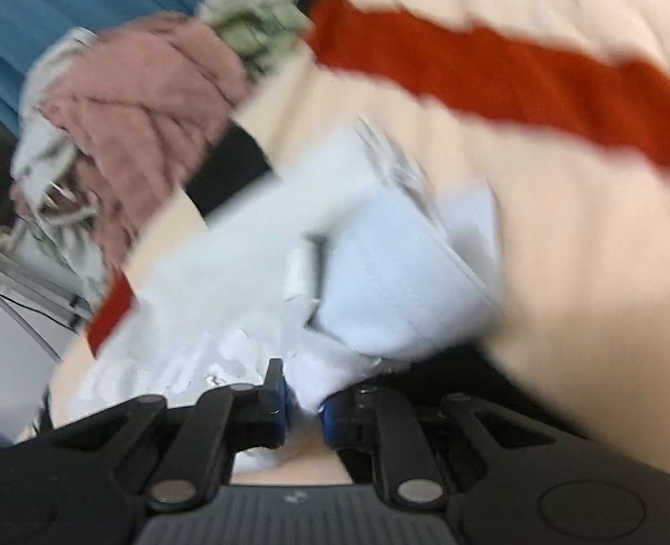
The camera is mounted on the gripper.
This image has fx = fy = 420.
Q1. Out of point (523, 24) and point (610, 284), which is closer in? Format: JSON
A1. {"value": "point (610, 284)"}

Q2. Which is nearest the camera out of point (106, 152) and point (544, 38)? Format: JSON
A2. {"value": "point (544, 38)"}

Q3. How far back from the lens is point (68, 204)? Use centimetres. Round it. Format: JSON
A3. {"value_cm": 87}

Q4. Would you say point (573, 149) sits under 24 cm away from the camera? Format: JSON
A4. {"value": true}

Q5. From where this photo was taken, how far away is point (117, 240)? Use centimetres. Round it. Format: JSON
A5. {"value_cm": 95}

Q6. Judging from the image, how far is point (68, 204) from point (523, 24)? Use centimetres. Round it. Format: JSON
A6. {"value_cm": 101}

